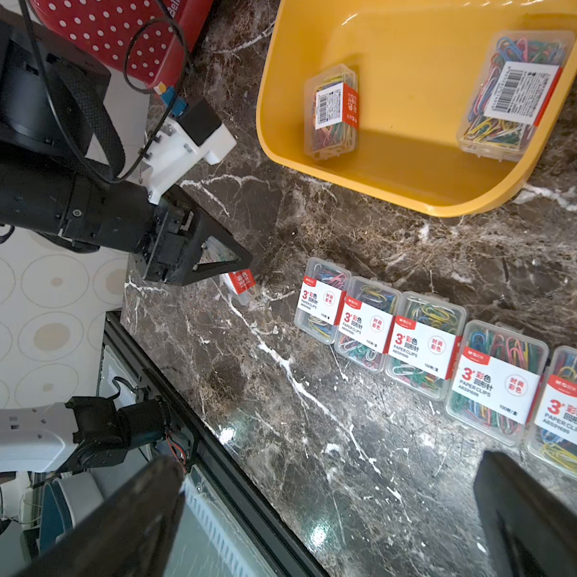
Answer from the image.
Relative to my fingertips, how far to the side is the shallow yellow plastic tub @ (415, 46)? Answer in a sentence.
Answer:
To line the gripper up with the shallow yellow plastic tub @ (415, 46), it needs to move 7.0 centimetres to the right.
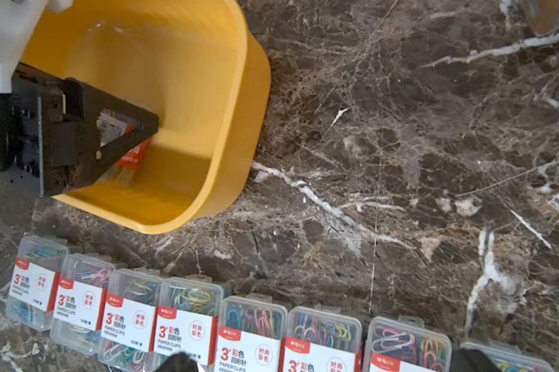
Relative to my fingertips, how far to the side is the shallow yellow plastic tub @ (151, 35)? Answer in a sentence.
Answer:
To line the gripper up with the shallow yellow plastic tub @ (151, 35), it needs to move 16.3 centimetres to the left.
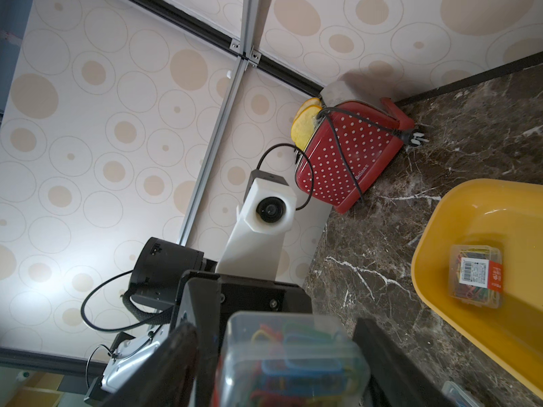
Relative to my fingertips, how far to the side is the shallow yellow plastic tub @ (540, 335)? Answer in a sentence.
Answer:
To line the gripper up with the shallow yellow plastic tub @ (540, 335), it needs to move 27.6 centimetres to the right.
